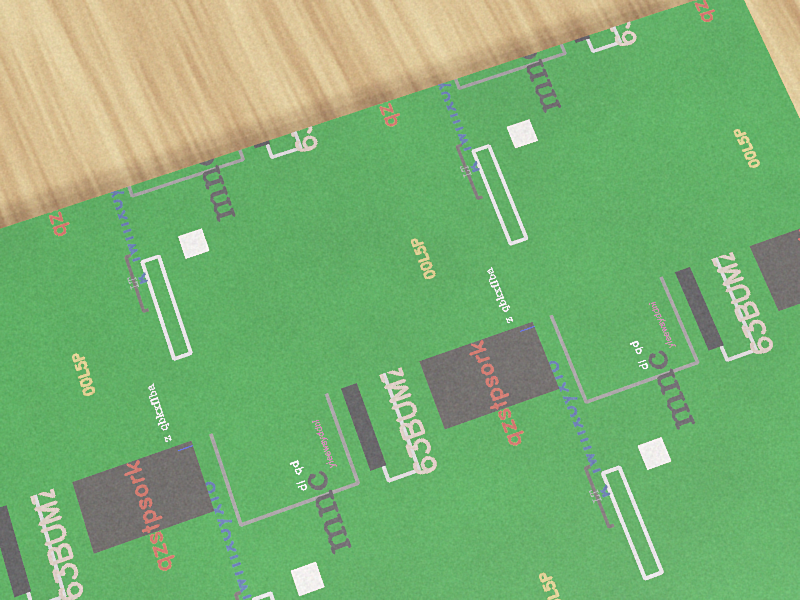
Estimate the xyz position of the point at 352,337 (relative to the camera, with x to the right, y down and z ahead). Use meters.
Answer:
(-0.012, 0.010, 0.385)

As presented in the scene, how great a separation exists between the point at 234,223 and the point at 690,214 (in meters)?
0.119

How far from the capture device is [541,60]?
40.7 centimetres

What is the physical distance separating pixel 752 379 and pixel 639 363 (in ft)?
0.094

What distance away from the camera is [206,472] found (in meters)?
0.374

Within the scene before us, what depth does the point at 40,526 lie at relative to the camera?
1.215 feet

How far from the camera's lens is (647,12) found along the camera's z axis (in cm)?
42.7

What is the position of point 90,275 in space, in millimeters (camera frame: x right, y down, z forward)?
(-80, -6, 389)

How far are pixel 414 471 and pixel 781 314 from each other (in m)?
0.103

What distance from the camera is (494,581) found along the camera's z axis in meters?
0.367

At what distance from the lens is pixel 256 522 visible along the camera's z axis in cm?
37.1

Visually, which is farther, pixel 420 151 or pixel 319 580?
pixel 420 151

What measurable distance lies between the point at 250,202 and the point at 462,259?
2.26 inches

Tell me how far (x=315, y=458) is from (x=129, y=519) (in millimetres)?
48

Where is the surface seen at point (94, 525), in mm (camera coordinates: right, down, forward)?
(-75, 55, 371)

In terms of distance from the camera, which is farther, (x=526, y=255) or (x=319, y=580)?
(x=526, y=255)

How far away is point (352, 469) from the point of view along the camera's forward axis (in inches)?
14.76

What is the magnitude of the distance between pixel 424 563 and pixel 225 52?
154 mm

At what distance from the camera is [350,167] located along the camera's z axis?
0.398m

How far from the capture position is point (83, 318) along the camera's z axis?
1.265ft
